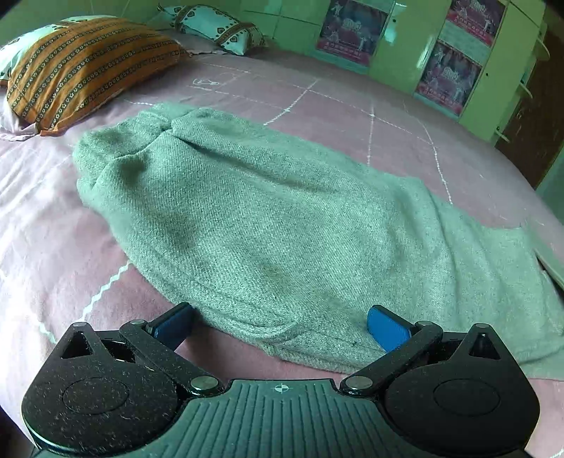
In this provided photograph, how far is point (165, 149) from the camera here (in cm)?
18.3

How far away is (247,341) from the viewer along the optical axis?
131 mm

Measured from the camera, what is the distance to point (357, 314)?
15.4 centimetres

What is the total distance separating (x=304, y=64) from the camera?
0.808 metres

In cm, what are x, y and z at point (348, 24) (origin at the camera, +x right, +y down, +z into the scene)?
(45.9, -147.8, 128.3)

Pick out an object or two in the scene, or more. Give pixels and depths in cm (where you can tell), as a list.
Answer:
- white patterned pillow [215, 26]: 63.3 cm
- pink bed cover [335, 102]: 49.7 cm
- orange striped pillow [84, 67]

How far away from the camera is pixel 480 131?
4.802ft

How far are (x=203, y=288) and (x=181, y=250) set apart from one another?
28 mm

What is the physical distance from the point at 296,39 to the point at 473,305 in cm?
195.7

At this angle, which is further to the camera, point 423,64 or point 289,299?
point 423,64

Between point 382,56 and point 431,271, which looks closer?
point 431,271

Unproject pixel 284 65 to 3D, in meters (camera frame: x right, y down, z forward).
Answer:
(0.016, -0.568, 0.702)

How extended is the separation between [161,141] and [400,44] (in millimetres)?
1902

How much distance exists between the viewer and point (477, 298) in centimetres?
19.2

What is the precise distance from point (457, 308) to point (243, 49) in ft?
2.918

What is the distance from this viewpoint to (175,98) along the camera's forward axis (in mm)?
357

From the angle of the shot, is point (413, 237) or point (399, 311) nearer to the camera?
point (399, 311)

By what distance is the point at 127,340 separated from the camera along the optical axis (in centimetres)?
7.7
